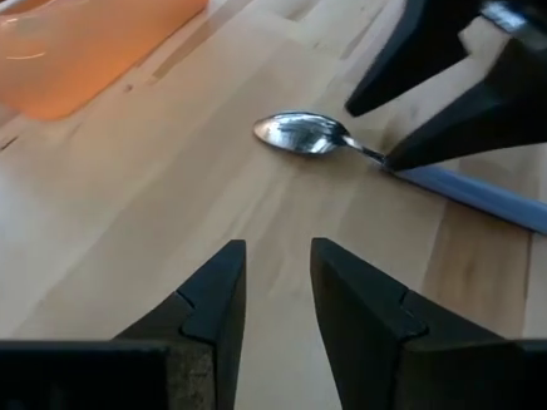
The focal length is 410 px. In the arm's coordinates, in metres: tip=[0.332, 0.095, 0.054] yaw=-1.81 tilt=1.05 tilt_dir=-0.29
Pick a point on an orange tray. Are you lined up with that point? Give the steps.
Orange tray: at (40, 54)
Going straight down, the gripper lands at: (257, 343)
Gap right in the picture ≈ -0.104 m
Gap up in the picture ≈ 0.111 m
Picture right, in the arm's axes = (cos(yaw), sin(yaw)) = (cos(-1.81), sin(-1.81)) = (-0.237, -0.972)
Picture up, in the arm's axes = (-sin(yaw), cos(yaw)) = (0.972, -0.237)
Move = gap right · picture right + gap up · picture up = -0.104 · (-0.237, -0.972) + 0.111 · (0.972, -0.237) = (0.133, 0.075) m
Goal = tip + move = (0.332, 0.095) + (0.133, 0.075) = (0.465, 0.170) m
Distance to move = √(0.133² + 0.075²) = 0.153 m
Lined up (within 0.02 m)? 0.153 ≥ 0.02, so no
